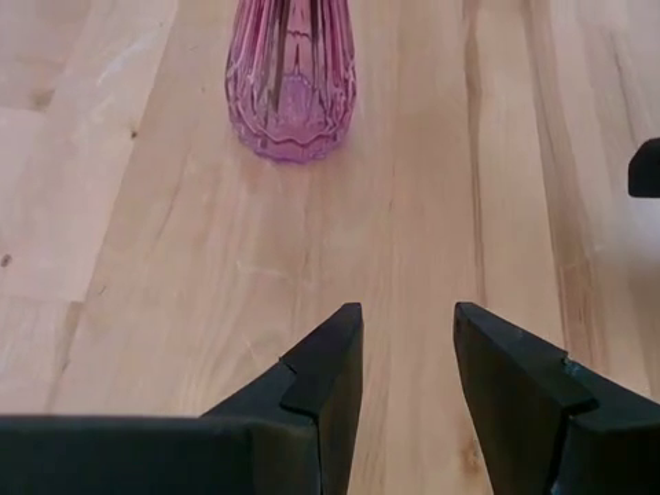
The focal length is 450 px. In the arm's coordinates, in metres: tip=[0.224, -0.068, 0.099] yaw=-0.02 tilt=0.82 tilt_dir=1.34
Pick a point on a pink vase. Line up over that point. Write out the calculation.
Pink vase: pixel (290, 76)
Going straight down, the gripper lands at: (338, 394)
Error right in the image ≈ -0.035 m
Error up in the image ≈ 0.131 m
Image right, in the arm's axes = (cos(yaw), sin(yaw)) = (cos(-0.02), sin(-0.02)) = (1.000, -0.020)
Image up, in the arm's axes = (-sin(yaw), cos(yaw)) = (0.020, 1.000)
Move = error right · image right + error up · image up = -0.035 · (1.000, -0.020) + 0.131 · (0.020, 1.000) = (-0.032, 0.132) m
New position = tip + move = (0.224, -0.068) + (-0.032, 0.132) = (0.192, 0.064) m
Distance to move = √((-0.032)² + 0.132²) = 0.136 m
Lined up before moving (within 0.02 m)? 0.136 ≥ 0.02, so no
